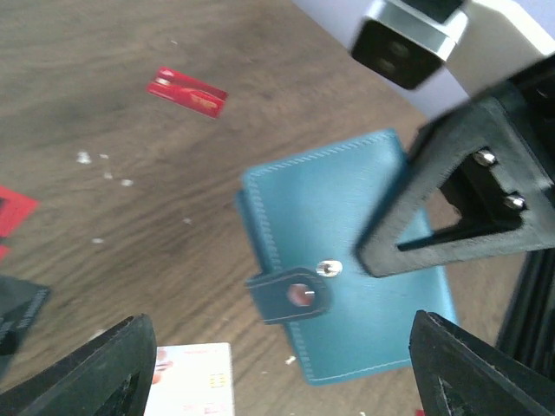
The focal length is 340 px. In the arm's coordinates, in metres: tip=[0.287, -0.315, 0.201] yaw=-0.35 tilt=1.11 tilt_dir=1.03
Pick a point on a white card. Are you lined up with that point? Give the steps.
White card: pixel (193, 379)
Where the gripper would land, going straight down: (187, 410)
Offset right in the image ≈ 0.001 m
Offset up in the image ≈ 0.021 m
Image right, in the arm's axes = (cos(yaw), sin(yaw)) = (cos(-0.35), sin(-0.35)) = (0.939, -0.343)
Image up, in the arm's axes = (-sin(yaw), cos(yaw)) = (0.343, 0.939)
Move = offset right · image right + offset up · image up = 0.001 · (0.939, -0.343) + 0.021 · (0.343, 0.939) = (0.008, 0.019) m
New position = tip + move = (0.287, -0.315) + (0.008, 0.019) = (0.295, -0.296) m
Length of the move = √(0.008² + 0.019²) = 0.021 m
Lined up (within 0.02 m)? 0.021 ≥ 0.02, so no
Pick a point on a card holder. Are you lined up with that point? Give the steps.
Card holder: pixel (307, 205)
Where the gripper would land, going straight down: (187, 410)
Offset right in the image ≈ 0.018 m
Offset up in the image ≈ 0.062 m
Image right, in the arm's axes = (cos(yaw), sin(yaw)) = (cos(-0.35), sin(-0.35)) = (0.939, -0.343)
Image up, in the arm's axes = (-sin(yaw), cos(yaw)) = (0.343, 0.939)
Move = offset right · image right + offset up · image up = 0.018 · (0.939, -0.343) + 0.062 · (0.343, 0.939) = (0.038, 0.052) m
New position = tip + move = (0.287, -0.315) + (0.038, 0.052) = (0.325, -0.263) m
Length of the move = √(0.038² + 0.052²) = 0.064 m
Lined up (within 0.02 m)? 0.064 ≥ 0.02, so no
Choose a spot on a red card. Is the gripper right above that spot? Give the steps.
Red card: pixel (172, 86)
Where the gripper would land, going straight down: (187, 410)
Offset right in the image ≈ -0.072 m
Offset up in the image ≈ 0.330 m
Image right, in the arm's axes = (cos(yaw), sin(yaw)) = (cos(-0.35), sin(-0.35)) = (0.939, -0.343)
Image up, in the arm's axes = (-sin(yaw), cos(yaw)) = (0.343, 0.939)
Move = offset right · image right + offset up · image up = -0.072 · (0.939, -0.343) + 0.330 · (0.343, 0.939) = (0.046, 0.335) m
New position = tip + move = (0.287, -0.315) + (0.046, 0.335) = (0.333, 0.020) m
Length of the move = √(0.046² + 0.335²) = 0.338 m
Lined up (within 0.02 m)? 0.338 ≥ 0.02, so no
